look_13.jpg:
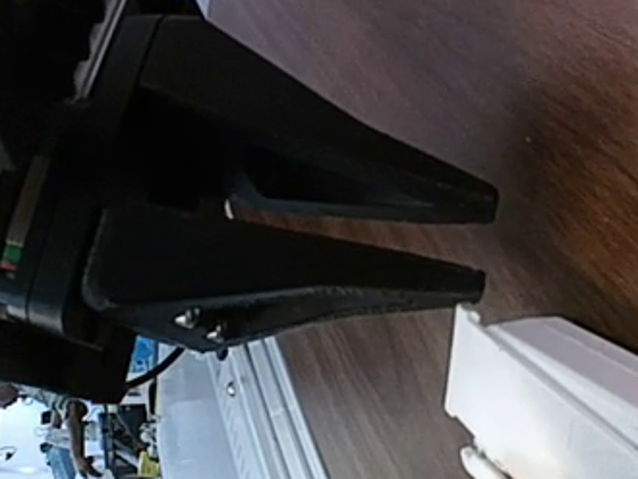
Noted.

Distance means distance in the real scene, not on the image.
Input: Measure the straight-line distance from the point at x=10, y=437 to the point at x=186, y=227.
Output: 165.3 inches.
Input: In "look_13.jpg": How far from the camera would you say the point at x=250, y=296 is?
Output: 4.8 inches.
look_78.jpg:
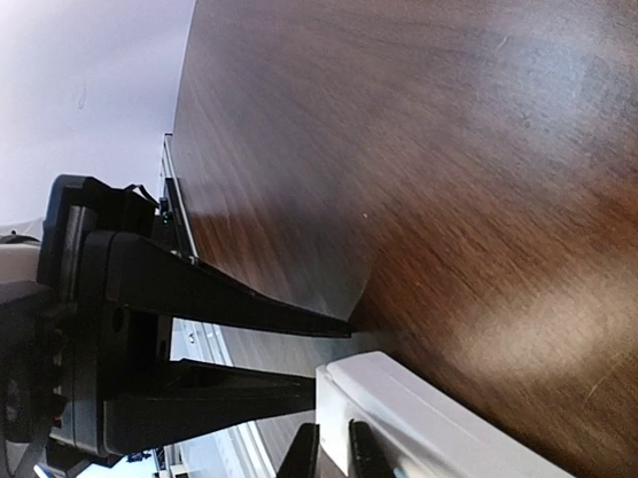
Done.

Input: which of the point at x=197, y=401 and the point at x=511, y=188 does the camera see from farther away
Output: The point at x=197, y=401.
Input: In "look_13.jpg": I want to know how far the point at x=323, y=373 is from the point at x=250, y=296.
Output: 6.5 inches.
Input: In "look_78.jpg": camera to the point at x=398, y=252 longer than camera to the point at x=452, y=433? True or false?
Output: True.
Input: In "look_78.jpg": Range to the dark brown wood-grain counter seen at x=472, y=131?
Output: 3.4 inches.
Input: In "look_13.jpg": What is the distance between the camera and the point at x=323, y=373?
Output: 11.0 inches.
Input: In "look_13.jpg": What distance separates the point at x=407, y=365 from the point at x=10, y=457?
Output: 160.2 inches.
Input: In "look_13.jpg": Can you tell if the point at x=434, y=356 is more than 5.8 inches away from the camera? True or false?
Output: True.
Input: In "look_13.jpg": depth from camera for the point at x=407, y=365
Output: 8.1 inches.
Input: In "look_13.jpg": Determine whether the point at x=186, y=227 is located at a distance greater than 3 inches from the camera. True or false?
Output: True.
